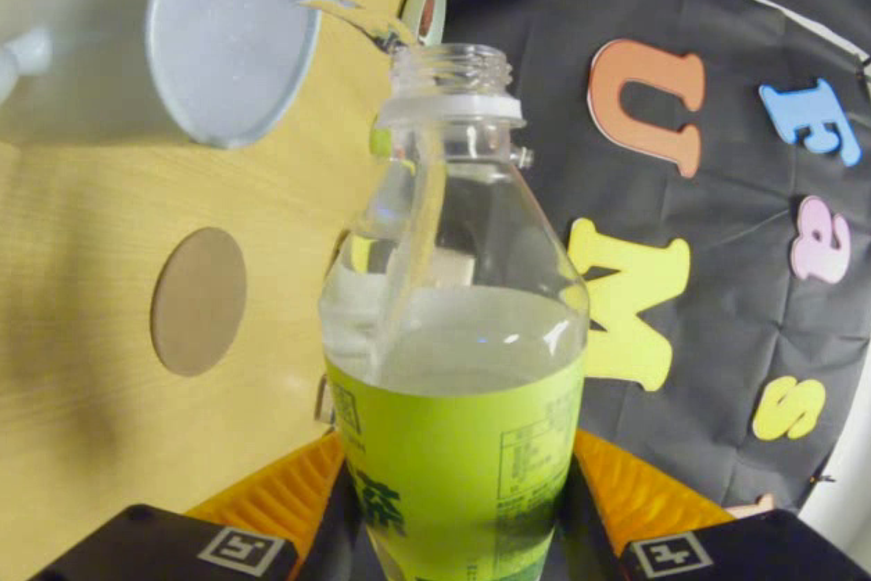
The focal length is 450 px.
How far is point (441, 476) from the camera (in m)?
0.084
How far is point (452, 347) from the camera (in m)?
0.084
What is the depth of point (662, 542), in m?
0.064
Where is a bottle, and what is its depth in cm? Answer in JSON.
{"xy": [451, 300], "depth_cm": 8.7}
